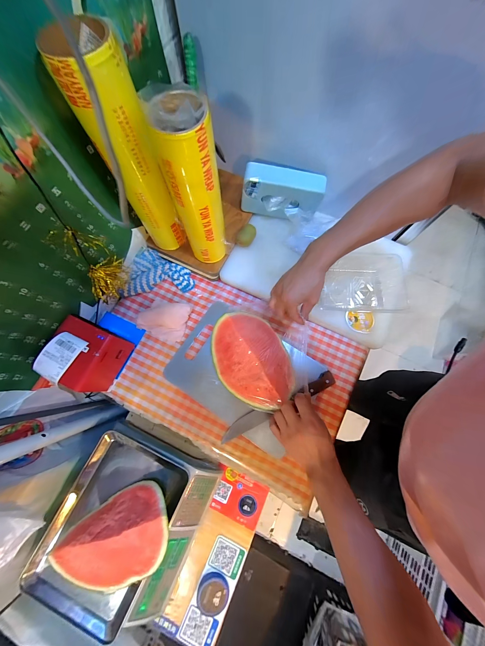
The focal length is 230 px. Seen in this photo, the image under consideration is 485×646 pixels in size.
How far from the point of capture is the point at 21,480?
1.439 feet

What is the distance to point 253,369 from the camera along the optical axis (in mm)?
463

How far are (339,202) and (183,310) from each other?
491mm

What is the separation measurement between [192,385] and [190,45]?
665mm

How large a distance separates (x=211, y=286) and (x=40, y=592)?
0.772m

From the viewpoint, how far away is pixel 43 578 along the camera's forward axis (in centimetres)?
49.4

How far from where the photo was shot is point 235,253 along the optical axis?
2.053 ft

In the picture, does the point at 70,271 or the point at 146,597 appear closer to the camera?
the point at 70,271

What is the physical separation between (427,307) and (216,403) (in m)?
1.599

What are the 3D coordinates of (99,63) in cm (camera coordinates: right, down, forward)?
(-17.1, -31.0, 27.1)

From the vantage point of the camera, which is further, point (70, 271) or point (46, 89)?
point (70, 271)

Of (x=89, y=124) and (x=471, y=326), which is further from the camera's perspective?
(x=471, y=326)

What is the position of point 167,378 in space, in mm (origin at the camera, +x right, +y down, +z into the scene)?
(-184, 136, 558)

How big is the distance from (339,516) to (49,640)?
0.804m

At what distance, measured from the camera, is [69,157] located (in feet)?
1.284

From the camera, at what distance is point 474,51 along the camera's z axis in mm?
313

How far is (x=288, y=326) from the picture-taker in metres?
0.588

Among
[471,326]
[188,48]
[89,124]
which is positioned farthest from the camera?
[471,326]

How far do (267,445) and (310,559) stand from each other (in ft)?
3.743

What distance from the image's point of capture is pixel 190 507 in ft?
1.901

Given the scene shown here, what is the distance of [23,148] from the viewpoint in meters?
0.327

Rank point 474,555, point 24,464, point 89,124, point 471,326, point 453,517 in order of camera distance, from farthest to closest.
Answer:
1. point 471,326
2. point 24,464
3. point 89,124
4. point 453,517
5. point 474,555

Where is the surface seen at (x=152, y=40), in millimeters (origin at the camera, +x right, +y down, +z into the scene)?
(-169, -528, 423)
